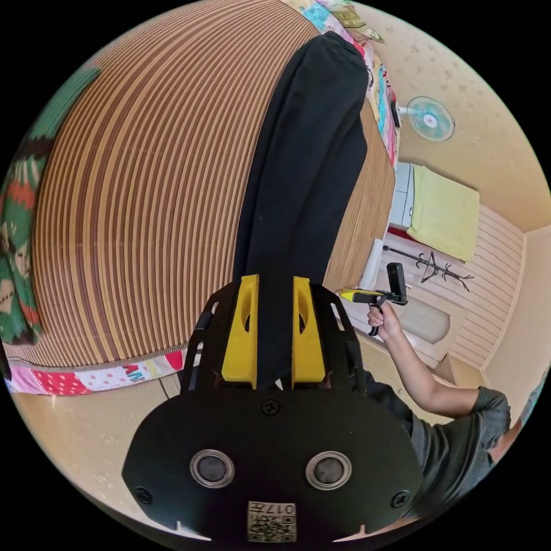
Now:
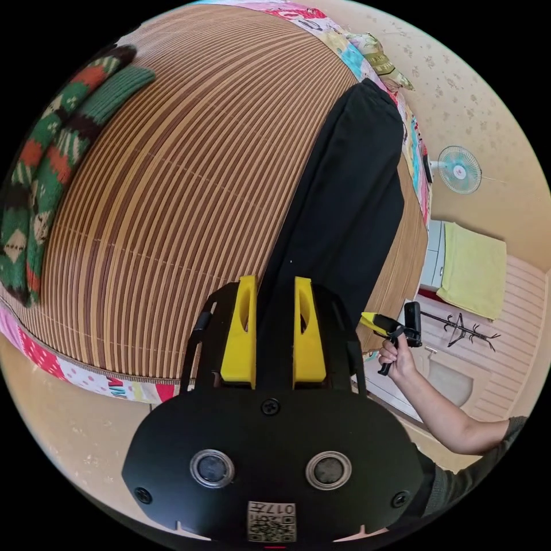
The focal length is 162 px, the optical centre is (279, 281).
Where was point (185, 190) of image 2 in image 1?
[150, 170]
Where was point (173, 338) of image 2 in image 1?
[169, 307]
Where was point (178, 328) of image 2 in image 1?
[172, 296]
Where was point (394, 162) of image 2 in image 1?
[357, 108]
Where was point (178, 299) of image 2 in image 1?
[166, 272]
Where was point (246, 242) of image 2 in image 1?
[216, 204]
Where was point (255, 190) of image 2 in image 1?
[216, 153]
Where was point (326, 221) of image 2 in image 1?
[288, 171]
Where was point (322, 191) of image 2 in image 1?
[282, 144]
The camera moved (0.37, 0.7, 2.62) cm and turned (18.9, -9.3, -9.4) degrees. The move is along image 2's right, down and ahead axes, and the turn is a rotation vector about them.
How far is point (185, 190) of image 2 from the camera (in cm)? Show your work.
Match in image 1: (150, 170)
Lens distortion: too large to triangulate
Estimated depth ≈ 13.7 cm
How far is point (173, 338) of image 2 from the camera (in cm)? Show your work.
Match in image 1: (169, 307)
Lens distortion: too large to triangulate
Estimated depth ≈ 16.6 cm
